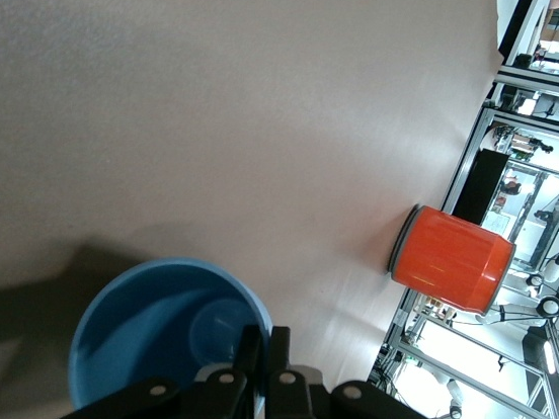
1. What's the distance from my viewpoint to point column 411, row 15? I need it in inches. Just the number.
15.4
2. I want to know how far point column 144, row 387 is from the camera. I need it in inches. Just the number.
4.4
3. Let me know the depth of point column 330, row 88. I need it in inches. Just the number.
11.8
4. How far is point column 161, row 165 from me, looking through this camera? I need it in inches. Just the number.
7.2
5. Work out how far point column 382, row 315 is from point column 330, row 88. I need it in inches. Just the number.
32.9
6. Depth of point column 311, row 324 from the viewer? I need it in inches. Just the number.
19.6
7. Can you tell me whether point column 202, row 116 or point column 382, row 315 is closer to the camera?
point column 202, row 116
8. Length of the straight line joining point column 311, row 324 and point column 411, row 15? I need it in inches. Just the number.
14.5
